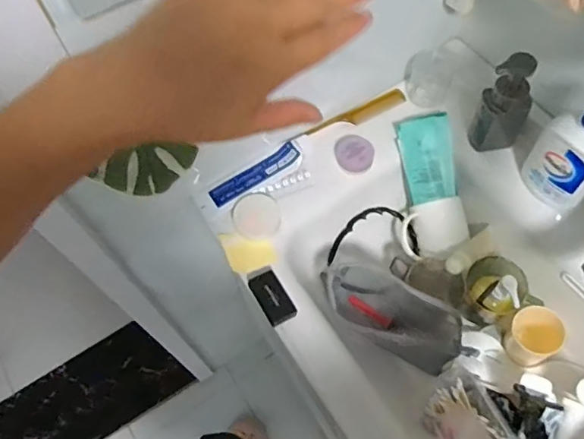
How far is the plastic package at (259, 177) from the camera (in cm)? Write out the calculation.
Opposite edges: (212, 201), (297, 148)
True size ≈ 14.3 cm
Apparent size = √((297 - 212)² + (201 - 148)²) = 100 px
Focal length ≈ 510 px
Depth = focal length × true size / apparent size = 510 × 14.3 / 100 = 72.9 cm
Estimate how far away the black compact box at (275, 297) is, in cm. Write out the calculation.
Opposite edges: (258, 271), (287, 320)
True size ≈ 7.2 cm
Apparent size = √((287 - 258)² + (320 - 271)²) = 57 px
Depth = focal length × true size / apparent size = 510 × 7.2 / 57 = 64.4 cm
